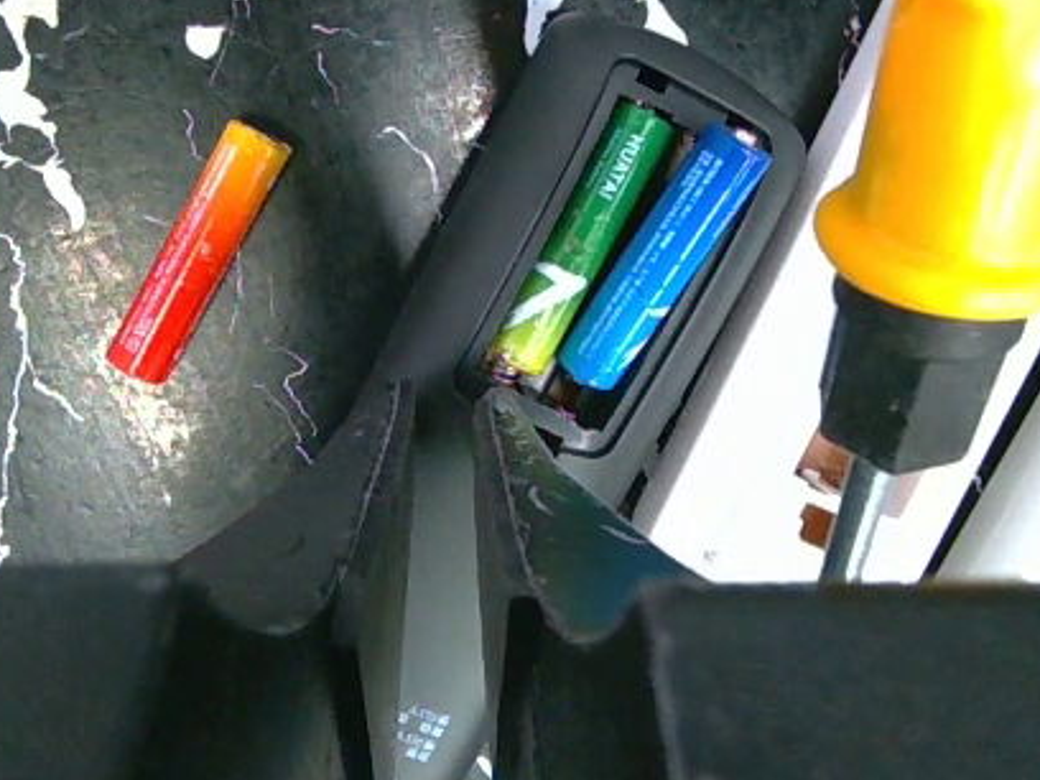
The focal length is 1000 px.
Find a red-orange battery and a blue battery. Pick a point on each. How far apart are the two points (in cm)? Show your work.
Red-orange battery: at (243, 164), depth ≈ 15.0 cm
Blue battery: at (720, 172), depth ≈ 14.5 cm
Offset in the image plane ≈ 7.1 cm
Depth offset = 15.0 − 14.5 = 0.5 cm
Total distance = √(offset in the image plane² + depth offset²) = √(7.1² + 0.5²) = 7.1 cm
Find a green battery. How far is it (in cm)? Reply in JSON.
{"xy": [630, 151], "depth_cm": 14.5}
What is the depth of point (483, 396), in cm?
14.3
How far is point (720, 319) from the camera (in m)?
0.153
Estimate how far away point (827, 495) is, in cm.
15.9
